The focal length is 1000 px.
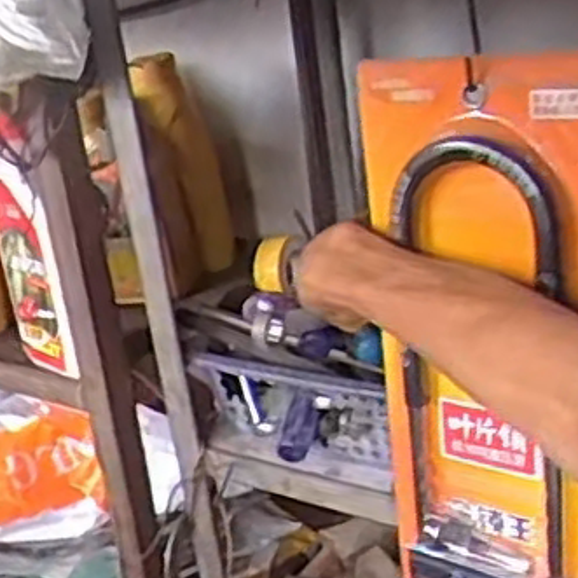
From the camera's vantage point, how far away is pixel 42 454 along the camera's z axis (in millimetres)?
1051

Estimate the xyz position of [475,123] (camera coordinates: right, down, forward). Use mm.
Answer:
(103, -91, 566)

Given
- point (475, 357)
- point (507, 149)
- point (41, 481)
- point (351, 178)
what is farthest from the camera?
point (351, 178)

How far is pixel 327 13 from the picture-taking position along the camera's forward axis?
1.008m

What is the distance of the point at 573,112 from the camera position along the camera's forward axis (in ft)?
1.757

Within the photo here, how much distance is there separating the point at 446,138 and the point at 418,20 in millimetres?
570

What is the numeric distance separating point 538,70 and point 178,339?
356 millimetres

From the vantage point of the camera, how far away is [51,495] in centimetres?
104.7

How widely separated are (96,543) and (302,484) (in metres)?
0.373

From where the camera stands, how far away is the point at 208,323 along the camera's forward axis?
2.552 feet

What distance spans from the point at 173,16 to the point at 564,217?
2.265 feet

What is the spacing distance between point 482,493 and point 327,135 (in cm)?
59.6

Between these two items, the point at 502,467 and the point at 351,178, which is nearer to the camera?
the point at 502,467

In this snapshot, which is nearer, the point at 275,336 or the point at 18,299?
the point at 275,336

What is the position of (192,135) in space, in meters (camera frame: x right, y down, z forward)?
(-0.105, -0.168, 1.093)

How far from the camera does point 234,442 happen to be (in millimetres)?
794

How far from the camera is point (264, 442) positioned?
0.780 m

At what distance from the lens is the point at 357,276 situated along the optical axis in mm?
573

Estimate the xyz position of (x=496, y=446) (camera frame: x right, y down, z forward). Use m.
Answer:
(0.128, 0.098, 0.629)

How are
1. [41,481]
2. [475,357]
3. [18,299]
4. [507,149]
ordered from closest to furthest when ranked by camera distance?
[475,357]
[507,149]
[18,299]
[41,481]

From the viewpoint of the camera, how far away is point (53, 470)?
1054 mm

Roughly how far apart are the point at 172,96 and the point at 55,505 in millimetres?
451
